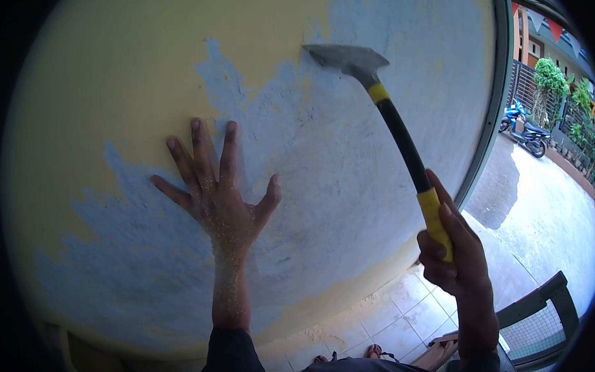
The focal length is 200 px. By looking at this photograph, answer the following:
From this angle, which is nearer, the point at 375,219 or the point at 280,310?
the point at 375,219

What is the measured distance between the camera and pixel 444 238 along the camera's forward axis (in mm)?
167

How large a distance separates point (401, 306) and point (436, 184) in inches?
59.84

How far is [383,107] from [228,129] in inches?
6.79

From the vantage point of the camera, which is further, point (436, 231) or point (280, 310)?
point (280, 310)

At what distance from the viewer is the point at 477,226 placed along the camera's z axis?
153.9cm

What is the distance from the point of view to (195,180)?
8.25 inches

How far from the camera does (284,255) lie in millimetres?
417

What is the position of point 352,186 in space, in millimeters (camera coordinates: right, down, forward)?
(103, 1, 369)

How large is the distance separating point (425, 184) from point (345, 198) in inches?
8.17

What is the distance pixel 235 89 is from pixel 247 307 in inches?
14.30

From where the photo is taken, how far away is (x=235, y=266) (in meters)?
0.257

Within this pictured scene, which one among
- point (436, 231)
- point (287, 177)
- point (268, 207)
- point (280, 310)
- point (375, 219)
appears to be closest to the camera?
point (436, 231)

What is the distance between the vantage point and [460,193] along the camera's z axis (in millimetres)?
820

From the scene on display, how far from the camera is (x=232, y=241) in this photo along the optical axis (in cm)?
24.2

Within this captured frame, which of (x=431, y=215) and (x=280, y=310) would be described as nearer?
(x=431, y=215)

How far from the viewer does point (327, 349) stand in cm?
108.4

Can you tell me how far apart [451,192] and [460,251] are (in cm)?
81.3

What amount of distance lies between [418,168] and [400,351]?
1.564 meters

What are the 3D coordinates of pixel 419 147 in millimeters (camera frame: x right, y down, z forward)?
(282, -89, 398)

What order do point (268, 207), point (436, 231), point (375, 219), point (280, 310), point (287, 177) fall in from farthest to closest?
point (280, 310), point (375, 219), point (287, 177), point (268, 207), point (436, 231)

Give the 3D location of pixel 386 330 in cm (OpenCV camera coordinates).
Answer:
(64.3, 107.5, 108.9)

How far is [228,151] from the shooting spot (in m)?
0.208
